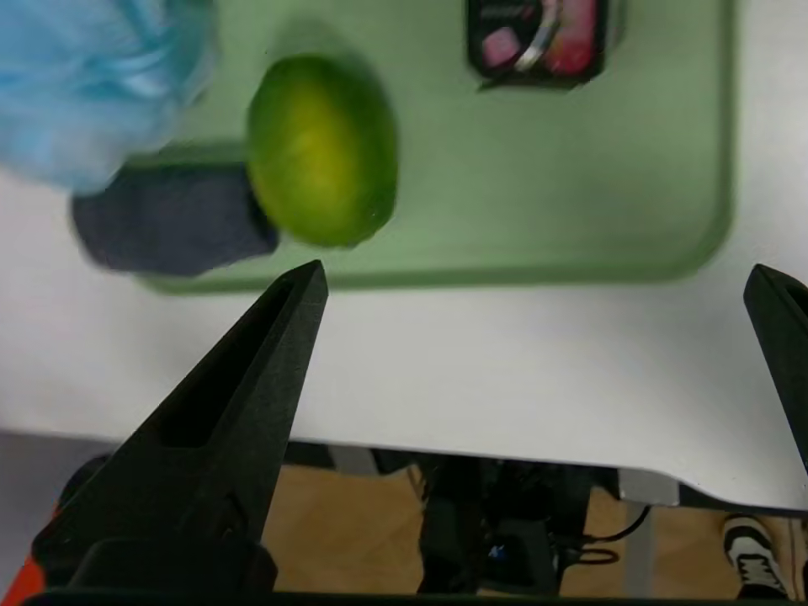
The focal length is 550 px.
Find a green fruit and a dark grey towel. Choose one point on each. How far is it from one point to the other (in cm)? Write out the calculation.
Green fruit: pixel (319, 116), depth ≈ 22.1 cm
Dark grey towel: pixel (173, 224), depth ≈ 28.6 cm
Gap across the image ≈ 10.3 cm
Depth gap = 28.6 − 22.1 = 6.5 cm
Total distance = √(gap across the image² + depth gap²) = √(10.3² + 6.5²) = 12.2 cm
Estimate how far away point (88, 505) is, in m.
0.065
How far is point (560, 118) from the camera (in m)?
0.244
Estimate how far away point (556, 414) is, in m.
0.339
